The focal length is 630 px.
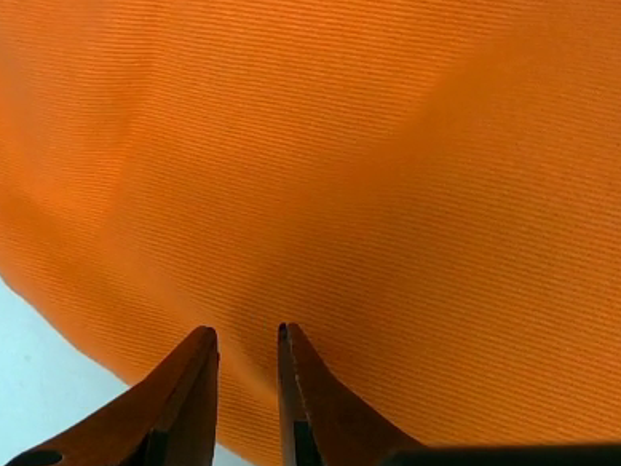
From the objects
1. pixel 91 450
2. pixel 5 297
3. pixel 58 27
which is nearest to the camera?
pixel 91 450

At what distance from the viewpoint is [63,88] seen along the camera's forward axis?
18.7 centimetres

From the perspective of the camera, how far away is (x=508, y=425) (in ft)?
0.506

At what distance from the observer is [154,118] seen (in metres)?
0.184

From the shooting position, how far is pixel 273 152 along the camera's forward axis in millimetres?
174

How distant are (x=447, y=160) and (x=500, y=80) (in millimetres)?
22

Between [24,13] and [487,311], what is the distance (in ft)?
0.525

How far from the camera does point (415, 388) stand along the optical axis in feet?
0.527

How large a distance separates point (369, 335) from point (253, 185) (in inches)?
2.03

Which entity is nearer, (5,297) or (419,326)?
(419,326)

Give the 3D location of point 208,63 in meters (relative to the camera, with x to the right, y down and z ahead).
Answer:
(-0.028, -0.047, 0.175)

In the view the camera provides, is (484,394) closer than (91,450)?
No

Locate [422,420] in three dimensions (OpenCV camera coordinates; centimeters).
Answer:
(2.8, 4.8, 16.0)

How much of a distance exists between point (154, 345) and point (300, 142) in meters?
0.072

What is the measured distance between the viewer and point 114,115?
0.612 ft

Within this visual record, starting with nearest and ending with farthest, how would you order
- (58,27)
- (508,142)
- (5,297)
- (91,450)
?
(91,450) < (508,142) < (58,27) < (5,297)

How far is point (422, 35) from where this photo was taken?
16.0cm

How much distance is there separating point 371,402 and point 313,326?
0.025 m

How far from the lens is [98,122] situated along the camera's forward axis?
18.7 cm

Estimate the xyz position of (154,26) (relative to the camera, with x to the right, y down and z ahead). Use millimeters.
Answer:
(-44, -58, 176)

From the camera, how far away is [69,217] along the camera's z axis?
194mm

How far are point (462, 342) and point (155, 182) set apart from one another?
96 millimetres
